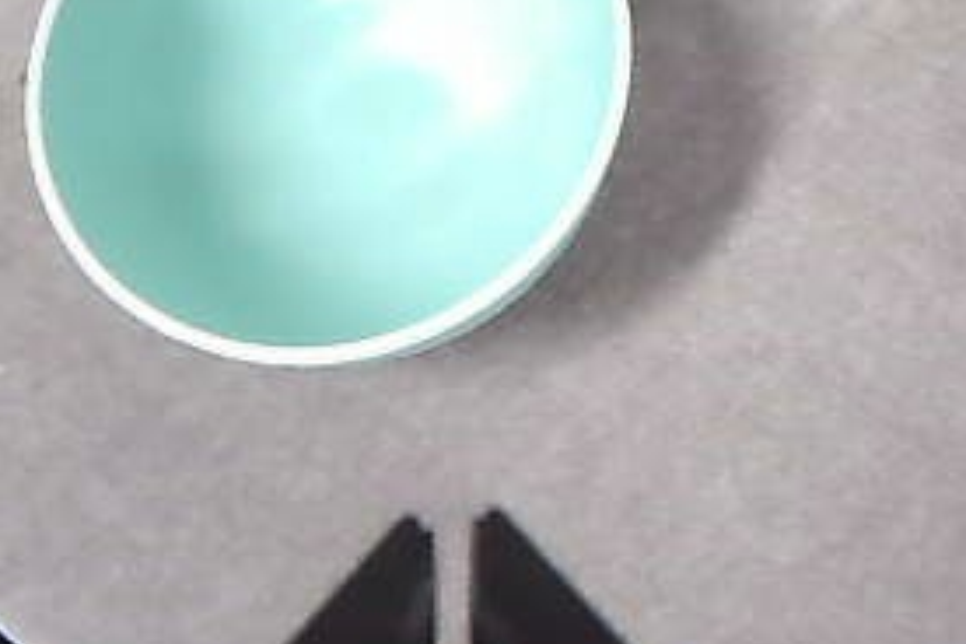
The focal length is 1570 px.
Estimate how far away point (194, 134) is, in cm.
34.9
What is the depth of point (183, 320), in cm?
29.3
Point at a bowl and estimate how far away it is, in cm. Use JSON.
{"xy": [330, 71], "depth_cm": 36.2}
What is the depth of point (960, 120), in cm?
33.4
